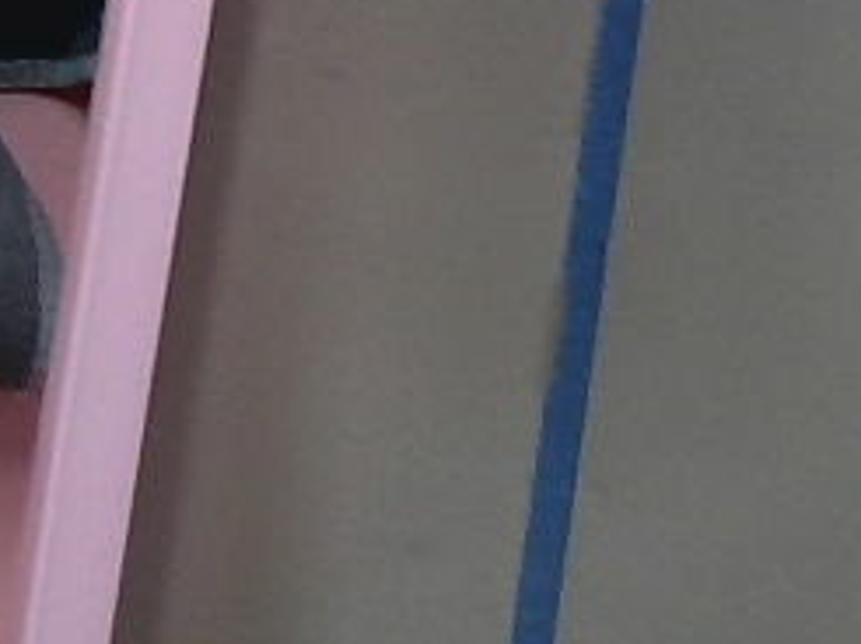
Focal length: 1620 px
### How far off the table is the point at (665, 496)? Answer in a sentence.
Measured up from the table, the point at (665, 496) is at 0.0 cm.

